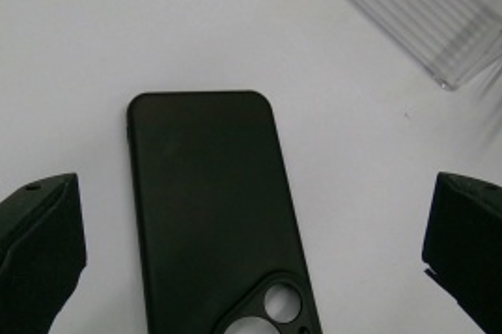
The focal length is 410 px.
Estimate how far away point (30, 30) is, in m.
0.217
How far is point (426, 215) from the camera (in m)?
0.235
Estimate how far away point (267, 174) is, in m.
0.209
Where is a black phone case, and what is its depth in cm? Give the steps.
Location: (219, 239)
Edges: (143, 264), (301, 247)
Size in the image = √((301 − 143)² + (264 − 247)²) = 159 px
Real size ≈ 7.6 cm
Depth = focal length × real size / size in the image = 410 × 7.6 / 159 = 19.6 cm
